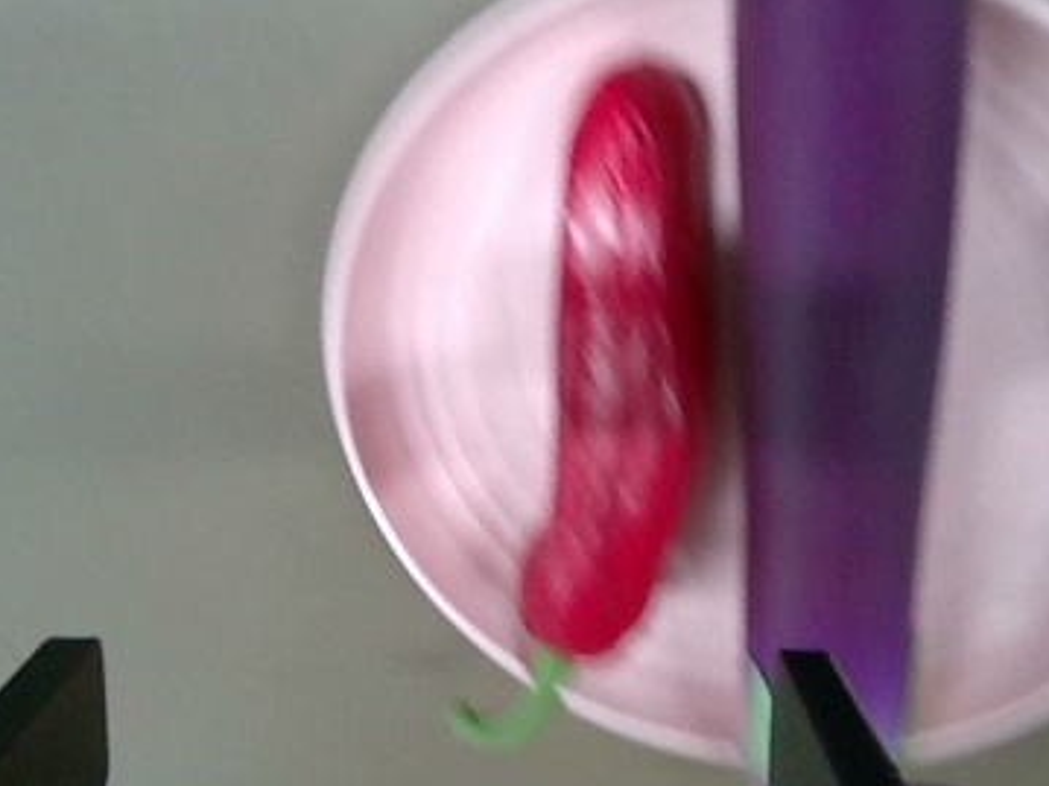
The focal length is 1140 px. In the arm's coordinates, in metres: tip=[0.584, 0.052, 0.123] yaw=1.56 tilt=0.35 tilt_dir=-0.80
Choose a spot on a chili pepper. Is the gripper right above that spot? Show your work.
Chili pepper: pixel (635, 355)
Where the gripper would land: (565, 443)
Offset right in the image ~ 0.015 m
Offset up in the image ~ 0.021 m
Image right, in the arm's axes = (cos(yaw), sin(yaw)) = (cos(1.56), sin(1.56)) = (0.011, 1.000)
Image up, in the arm's axes = (-sin(yaw), cos(yaw)) = (-1.000, 0.011)
Move = offset right * image right + offset up * image up = 0.015 * (0.011, 1.000) + 0.021 * (-1.000, 0.011) = (-0.021, 0.015) m
Goal = tip + move = (0.584, 0.052) + (-0.021, 0.015) = (0.563, 0.067) m
Distance to move = sqrt((-0.021)**2 + 0.015**2) = 0.026 m
Lined up (within 0.02 m)? 0.026 >= 0.02, so no
